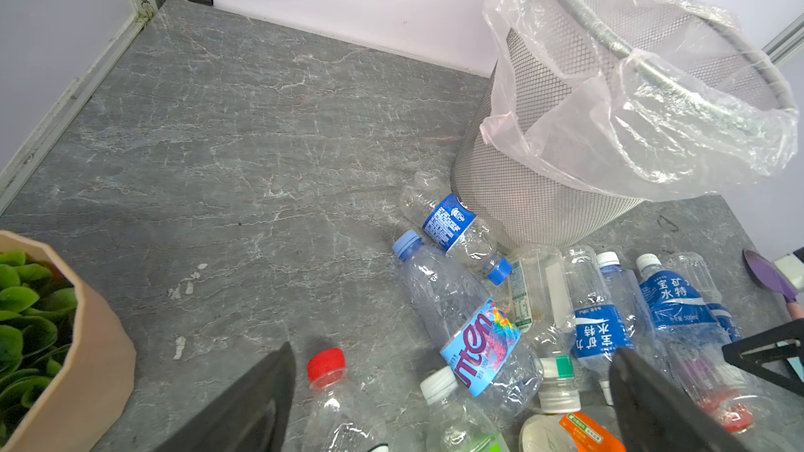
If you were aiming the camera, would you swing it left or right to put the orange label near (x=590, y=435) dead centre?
Right.
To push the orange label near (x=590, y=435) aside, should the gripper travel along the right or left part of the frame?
Right.
